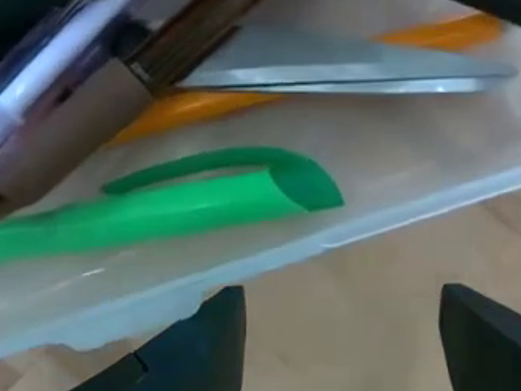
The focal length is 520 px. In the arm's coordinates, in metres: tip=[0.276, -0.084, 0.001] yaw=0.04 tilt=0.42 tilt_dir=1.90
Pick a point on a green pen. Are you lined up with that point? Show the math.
Green pen: at (72, 228)
Spot straight below the gripper: (356, 307)
Offset right in the image ≈ -0.063 m
Offset up in the image ≈ 0.019 m
Image right, in the arm's axes = (cos(yaw), sin(yaw)) = (cos(0.04), sin(0.04)) = (0.999, 0.040)
Image up, in the arm's axes = (-sin(yaw), cos(yaw)) = (-0.040, 0.999)
Move = offset right × image right + offset up × image up = -0.063 × (0.999, 0.040) + 0.019 × (-0.040, 0.999) = (-0.064, 0.016) m
Goal = tip + move = (0.276, -0.084) + (-0.064, 0.016) = (0.212, -0.068) m
Length of the move = √((-0.064)² + 0.016²) = 0.066 m
Lined up (within 0.02 m)? 0.066 ≥ 0.02, so no
